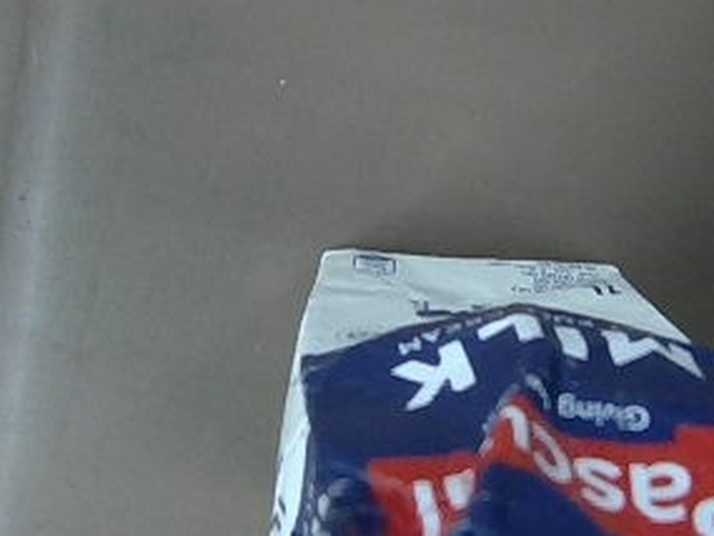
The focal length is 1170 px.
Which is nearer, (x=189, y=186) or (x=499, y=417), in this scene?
(x=499, y=417)

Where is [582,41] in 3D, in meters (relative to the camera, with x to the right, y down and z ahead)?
(0.055, -0.055, 0.283)

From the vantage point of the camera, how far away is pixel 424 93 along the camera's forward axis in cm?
28.6

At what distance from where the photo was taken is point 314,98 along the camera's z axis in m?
0.287

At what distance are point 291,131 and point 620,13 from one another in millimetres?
85

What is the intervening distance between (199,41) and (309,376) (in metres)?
0.136

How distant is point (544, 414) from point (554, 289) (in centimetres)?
12.5

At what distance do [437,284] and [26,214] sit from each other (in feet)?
0.352

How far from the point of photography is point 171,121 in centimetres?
28.8

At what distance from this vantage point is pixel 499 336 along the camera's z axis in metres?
0.163

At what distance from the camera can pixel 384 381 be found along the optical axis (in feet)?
0.544

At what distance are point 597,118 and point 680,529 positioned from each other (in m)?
0.173

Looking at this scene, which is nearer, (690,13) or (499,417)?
(499,417)

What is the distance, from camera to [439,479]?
0.446 feet

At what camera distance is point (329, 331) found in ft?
0.673

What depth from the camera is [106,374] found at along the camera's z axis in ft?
0.981

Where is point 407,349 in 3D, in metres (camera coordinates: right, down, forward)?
(0.007, 0.012, 0.172)

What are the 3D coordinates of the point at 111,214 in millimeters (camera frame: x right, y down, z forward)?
(-61, -14, 292)

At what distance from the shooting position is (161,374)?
299mm

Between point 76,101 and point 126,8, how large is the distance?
2.6 centimetres
